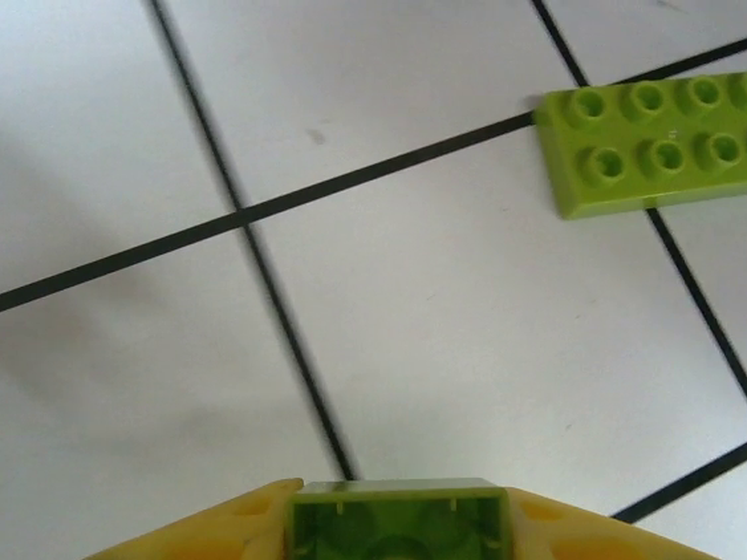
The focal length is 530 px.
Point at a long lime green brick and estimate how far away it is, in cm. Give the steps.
Position in the image: (645, 145)
Edges: (658, 80), (676, 203)
Size in the image = √((676 - 658)² + (203 - 80)²) = 124 px
Physical size ≈ 3.1 cm
Depth = focal length × physical size / size in the image = 530 × 3.1 / 124 = 13.2 cm
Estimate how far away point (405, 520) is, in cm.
7.7
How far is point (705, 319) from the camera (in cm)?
13.4
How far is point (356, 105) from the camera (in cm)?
13.5
